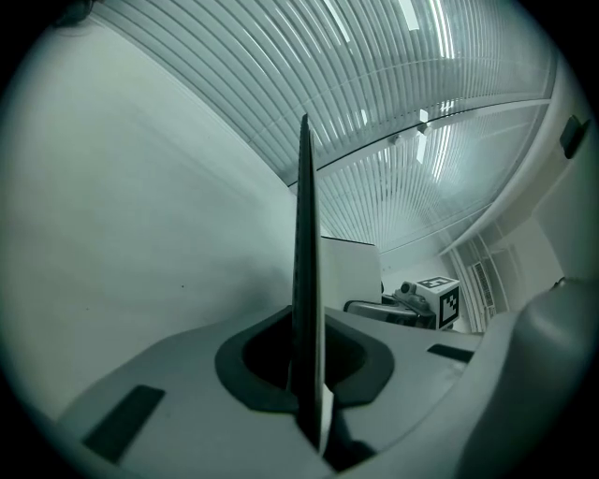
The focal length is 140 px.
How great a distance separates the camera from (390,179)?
45.9 centimetres

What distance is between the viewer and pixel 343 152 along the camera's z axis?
337 mm

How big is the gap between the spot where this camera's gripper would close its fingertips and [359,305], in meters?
0.109

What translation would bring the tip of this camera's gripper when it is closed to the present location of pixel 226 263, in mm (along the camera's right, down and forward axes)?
(-88, -27, 32)

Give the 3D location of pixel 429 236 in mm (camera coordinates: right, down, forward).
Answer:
(1295, -29, 1122)

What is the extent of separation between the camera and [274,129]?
0.267m

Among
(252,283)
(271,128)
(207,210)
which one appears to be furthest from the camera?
(271,128)

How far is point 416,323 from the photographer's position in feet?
0.488

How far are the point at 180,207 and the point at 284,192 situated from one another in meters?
0.282

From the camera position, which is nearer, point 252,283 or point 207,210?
point 207,210

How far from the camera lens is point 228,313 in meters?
0.121

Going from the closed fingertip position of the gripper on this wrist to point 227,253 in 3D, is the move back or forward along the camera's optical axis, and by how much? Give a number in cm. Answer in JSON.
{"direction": "forward", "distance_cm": 3.9}

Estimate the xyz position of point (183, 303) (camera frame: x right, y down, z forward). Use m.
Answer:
(-0.093, 0.052, 0.089)

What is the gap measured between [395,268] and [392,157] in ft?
8.494

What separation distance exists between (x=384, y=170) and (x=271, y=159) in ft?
1.234

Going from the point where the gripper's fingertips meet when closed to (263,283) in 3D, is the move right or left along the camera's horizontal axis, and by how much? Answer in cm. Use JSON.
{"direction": "left", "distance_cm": 5.7}

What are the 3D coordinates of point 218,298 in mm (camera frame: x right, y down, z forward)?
(-78, 58, 119)

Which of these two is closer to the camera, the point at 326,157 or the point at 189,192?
the point at 189,192

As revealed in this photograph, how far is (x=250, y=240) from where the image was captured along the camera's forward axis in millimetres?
189

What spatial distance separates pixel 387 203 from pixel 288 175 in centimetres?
49.2

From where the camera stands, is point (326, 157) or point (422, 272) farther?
point (422, 272)

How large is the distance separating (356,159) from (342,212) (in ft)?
0.936

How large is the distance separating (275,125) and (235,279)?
1.033ft

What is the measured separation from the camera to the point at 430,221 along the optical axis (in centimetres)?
85.5

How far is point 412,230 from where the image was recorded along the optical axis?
3.104 ft

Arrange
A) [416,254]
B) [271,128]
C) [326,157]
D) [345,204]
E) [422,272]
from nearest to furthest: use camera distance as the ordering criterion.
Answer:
[271,128] < [326,157] < [345,204] < [416,254] < [422,272]

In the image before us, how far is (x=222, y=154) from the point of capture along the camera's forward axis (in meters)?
0.188
